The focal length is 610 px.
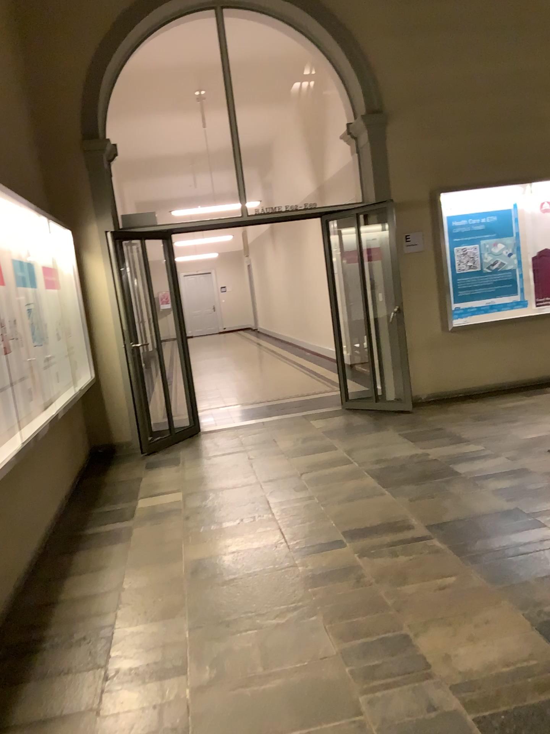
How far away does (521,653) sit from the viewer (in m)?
2.22

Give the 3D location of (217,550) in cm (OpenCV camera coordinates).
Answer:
(-31, 107, 341)

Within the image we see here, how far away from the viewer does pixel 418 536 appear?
10.7 ft

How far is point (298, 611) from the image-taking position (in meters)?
2.69

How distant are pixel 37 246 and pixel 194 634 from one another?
2866mm

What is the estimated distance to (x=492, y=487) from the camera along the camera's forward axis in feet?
12.5

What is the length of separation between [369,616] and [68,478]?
2.92 m

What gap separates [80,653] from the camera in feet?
8.43

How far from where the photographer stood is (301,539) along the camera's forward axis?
3.43m

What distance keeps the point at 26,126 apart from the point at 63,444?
8.04 ft

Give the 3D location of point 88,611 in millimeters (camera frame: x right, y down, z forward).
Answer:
(-887, 1207, 2918)

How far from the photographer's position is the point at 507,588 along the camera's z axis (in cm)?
266

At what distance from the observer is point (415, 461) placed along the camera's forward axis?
14.8 ft

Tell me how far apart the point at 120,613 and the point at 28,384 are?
62.3 inches

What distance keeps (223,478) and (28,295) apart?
6.35 ft

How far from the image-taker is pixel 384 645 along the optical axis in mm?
2363

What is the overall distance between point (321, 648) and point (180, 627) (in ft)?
2.15

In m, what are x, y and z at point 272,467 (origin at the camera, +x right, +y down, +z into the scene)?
(-0.01, 0.85, 4.79)
